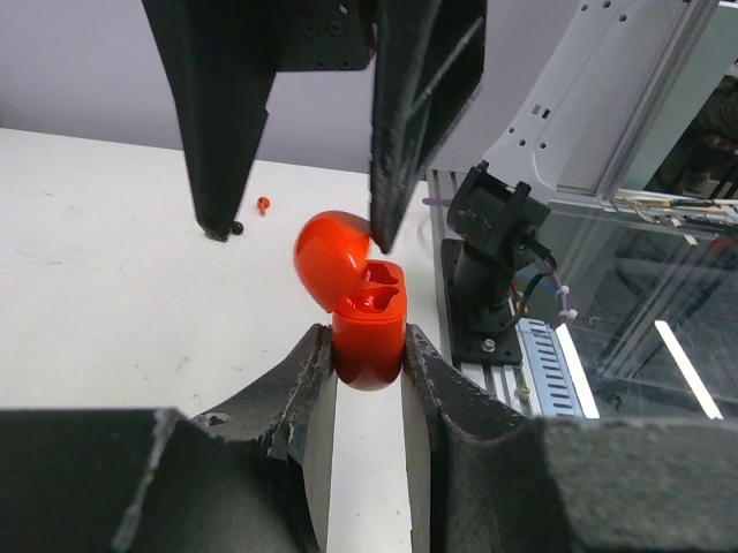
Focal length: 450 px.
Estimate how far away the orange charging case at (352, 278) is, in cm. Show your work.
Physical size ≈ 5.0 cm
Opposite edges: (326, 212), (393, 380)
Apparent size = √((393 − 326)² + (380 − 212)²) = 181 px
Distance from the camera = focal length × physical size ÷ apparent size = 450 × 5.0 ÷ 181 = 12.4 cm
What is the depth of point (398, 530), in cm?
31.3
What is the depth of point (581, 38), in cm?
36.0
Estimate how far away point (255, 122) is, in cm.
16.1
